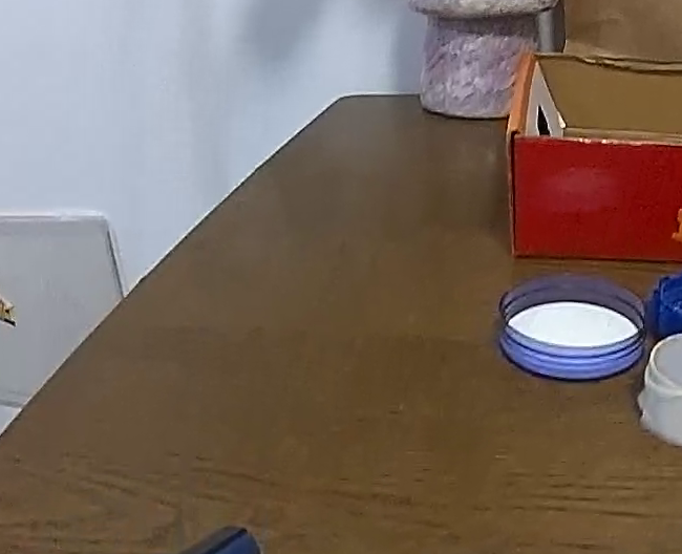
depth of the point at 90,514
Options: 44 cm | 28 cm
Answer: 28 cm
How much farther into the scene does the point at 16,51 lie than the point at 478,186?
Options: 20 cm | 163 cm | 80 cm | 40 cm
Answer: 40 cm
Depth to the point at 353,105, please.
Options: 73 cm | 241 cm | 133 cm | 40 cm
Answer: 73 cm
How far back from the lens is the point at 504,194?
Options: 25 cm | 50 cm
Answer: 50 cm
Q: distance between the point at 504,194 and the point at 398,391?
Options: 22 cm | 46 cm
Answer: 22 cm
